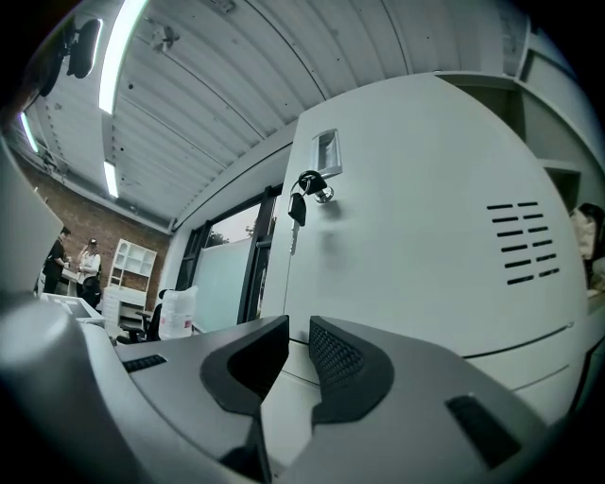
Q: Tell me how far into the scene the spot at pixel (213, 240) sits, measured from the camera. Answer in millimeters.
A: 2287 millimeters from the camera.
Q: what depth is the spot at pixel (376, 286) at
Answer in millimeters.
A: 101 millimeters from the camera.
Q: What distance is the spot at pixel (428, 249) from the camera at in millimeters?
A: About 89 millimeters from the camera.
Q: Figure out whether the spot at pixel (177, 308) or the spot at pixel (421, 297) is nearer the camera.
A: The spot at pixel (421, 297), it seems.
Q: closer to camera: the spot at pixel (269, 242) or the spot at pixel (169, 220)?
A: I'd say the spot at pixel (269, 242).
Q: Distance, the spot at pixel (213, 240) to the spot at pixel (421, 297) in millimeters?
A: My estimate is 2716 millimeters.
